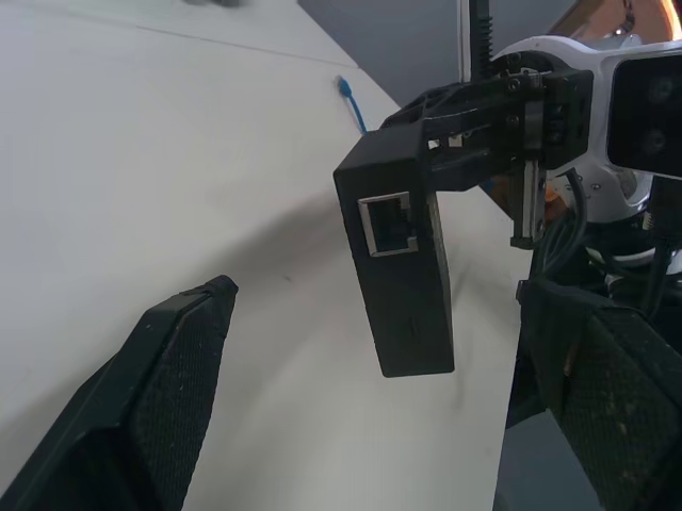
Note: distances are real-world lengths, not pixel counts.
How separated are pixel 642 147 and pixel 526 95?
0.147 ft

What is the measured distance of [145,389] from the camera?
0.197 ft

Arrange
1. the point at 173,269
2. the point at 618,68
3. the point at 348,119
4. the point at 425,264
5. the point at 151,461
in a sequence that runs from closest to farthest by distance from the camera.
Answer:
the point at 151,461, the point at 425,264, the point at 618,68, the point at 173,269, the point at 348,119

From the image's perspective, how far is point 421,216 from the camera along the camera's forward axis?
9.6 cm

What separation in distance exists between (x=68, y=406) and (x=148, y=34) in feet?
1.10

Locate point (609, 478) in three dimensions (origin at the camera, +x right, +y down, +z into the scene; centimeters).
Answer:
(4.3, 3.6, 6.7)

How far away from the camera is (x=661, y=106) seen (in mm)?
141

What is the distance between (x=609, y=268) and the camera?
0.33m

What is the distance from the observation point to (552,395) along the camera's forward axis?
8.3 centimetres

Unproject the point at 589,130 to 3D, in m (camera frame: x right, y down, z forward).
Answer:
(0.097, -0.050, 0.163)

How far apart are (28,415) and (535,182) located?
19.3cm

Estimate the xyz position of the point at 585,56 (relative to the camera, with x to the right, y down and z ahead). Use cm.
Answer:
(9.7, -8.0, 16.5)

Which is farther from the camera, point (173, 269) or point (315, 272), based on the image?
point (315, 272)

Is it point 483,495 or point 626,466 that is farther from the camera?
point 483,495

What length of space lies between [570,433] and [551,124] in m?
0.12

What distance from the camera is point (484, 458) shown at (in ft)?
0.84

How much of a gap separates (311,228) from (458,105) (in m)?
0.16

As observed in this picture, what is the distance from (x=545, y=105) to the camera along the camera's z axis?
154 millimetres

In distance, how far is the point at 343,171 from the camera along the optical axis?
9.4 cm

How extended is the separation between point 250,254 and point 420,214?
155mm

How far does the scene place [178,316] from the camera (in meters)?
0.07

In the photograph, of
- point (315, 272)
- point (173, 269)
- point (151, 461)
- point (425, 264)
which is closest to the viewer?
point (151, 461)

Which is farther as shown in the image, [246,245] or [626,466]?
[246,245]
